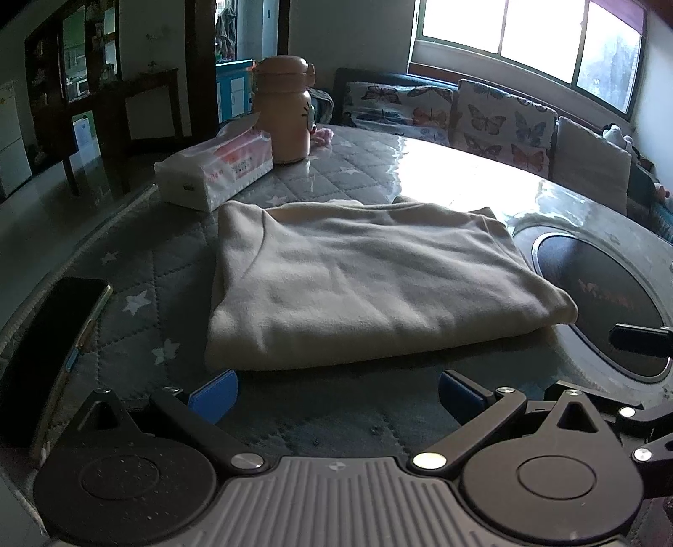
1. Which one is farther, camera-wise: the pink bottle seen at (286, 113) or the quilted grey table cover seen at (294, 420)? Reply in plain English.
For the pink bottle seen at (286, 113) versus the quilted grey table cover seen at (294, 420), the deeper object is the pink bottle.
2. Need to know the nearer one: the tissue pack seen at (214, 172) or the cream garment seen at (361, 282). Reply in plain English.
Of the cream garment seen at (361, 282) and the tissue pack seen at (214, 172), the one nearer the lens is the cream garment.
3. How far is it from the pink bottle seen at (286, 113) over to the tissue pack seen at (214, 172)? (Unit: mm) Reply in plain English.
Straight-line distance, the pink bottle seen at (286, 113) to the tissue pack seen at (214, 172): 144 mm.
